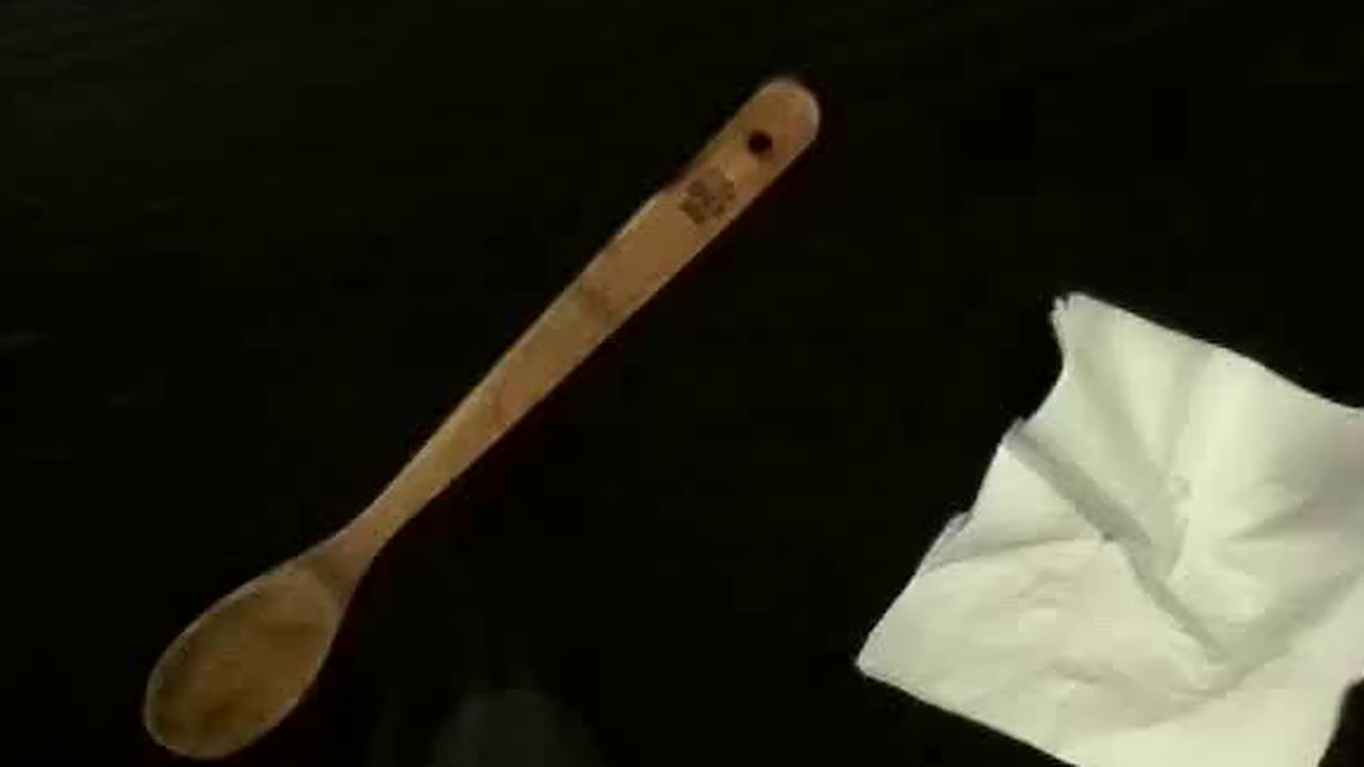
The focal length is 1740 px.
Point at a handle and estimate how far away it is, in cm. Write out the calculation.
Position in the image: (775, 126)
Edges: (335, 558), (809, 94)
Apparent size = √((809 − 335)² + (558 − 94)²) = 663 px
True size ≈ 21.0 cm
Distance = focal length × true size / apparent size = 1740 × 21.0 / 663 = 55.1 cm
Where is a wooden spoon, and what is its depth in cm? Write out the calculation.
Position in the image: (228, 678)
Edges: (162, 742), (816, 128)
Apparent size = √((816 − 162)² + (742 − 128)²) = 897 px
True size ≈ 30.2 cm
Distance = focal length × true size / apparent size = 1740 × 30.2 / 897 = 58.6 cm
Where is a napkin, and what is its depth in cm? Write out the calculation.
Position in the image: (1154, 600)
Edges: (1062, 758), (1275, 374)
Apparent size = √((1275 − 1062)² + (758 − 374)²) = 439 px
True size ≈ 15.1 cm
Distance = focal length × true size / apparent size = 1740 × 15.1 / 439 = 59.8 cm
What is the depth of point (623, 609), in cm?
59.2
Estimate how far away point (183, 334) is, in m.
0.542
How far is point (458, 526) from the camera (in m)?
0.576
